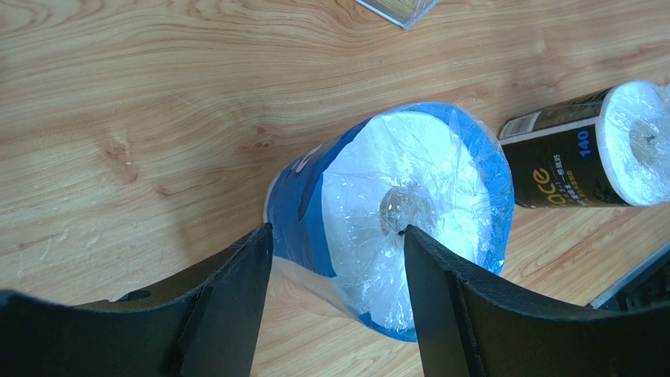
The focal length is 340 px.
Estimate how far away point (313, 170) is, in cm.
15.4
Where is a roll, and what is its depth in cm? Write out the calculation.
Location: (587, 147)
Edges: (584, 96), (586, 206)
Span in pixels = √((586 - 584)² + (206 - 96)²) = 110 px
Actual span ≈ 9.1 cm
Distance = focal length × actual span / span in pixels = 340 × 9.1 / 110 = 28.1 cm
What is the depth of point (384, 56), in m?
0.294
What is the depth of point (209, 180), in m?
0.231
